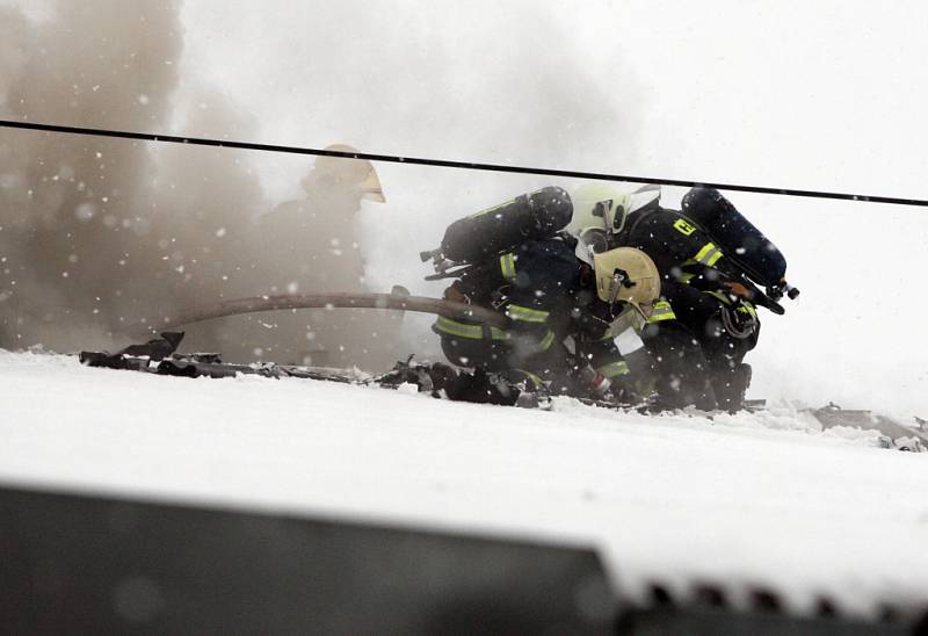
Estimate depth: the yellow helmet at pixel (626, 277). 3.52 metres
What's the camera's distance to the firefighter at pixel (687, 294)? 3.72 metres
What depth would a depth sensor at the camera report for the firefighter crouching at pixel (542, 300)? 3.48 metres
